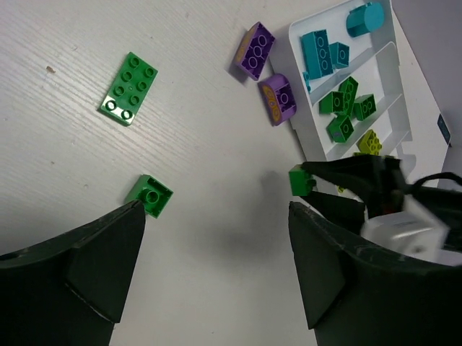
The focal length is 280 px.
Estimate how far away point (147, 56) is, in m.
0.29
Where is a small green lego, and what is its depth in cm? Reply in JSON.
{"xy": [150, 194], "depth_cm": 28.6}
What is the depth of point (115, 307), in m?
0.11
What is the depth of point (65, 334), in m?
0.08
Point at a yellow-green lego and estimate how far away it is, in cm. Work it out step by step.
Position in the image: (368, 142)
Edge pixels: (359, 148), (379, 139)
Apparent size = sqrt((379 - 359)^2 + (148 - 139)^2) = 22 px
True size: about 4.0 cm
Distance from the camera = focal length * true size / apparent size = 280 * 4.0 / 22 = 50.9 cm
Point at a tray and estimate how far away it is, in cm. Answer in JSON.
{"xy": [307, 140], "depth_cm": 41.0}
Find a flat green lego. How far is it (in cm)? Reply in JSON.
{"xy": [128, 88], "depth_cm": 26.8}
